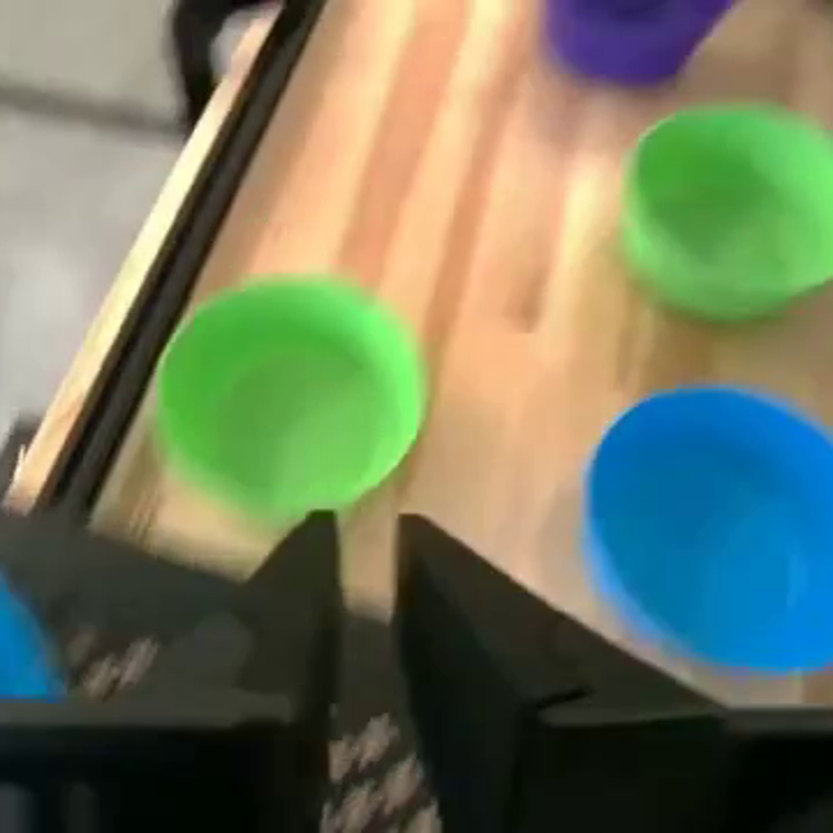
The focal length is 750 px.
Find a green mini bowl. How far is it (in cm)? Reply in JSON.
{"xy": [292, 392], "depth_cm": 38.1}
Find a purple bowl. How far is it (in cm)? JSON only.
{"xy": [625, 42], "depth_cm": 44.0}
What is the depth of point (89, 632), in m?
0.218
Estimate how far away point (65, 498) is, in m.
0.350
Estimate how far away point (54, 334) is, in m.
1.426
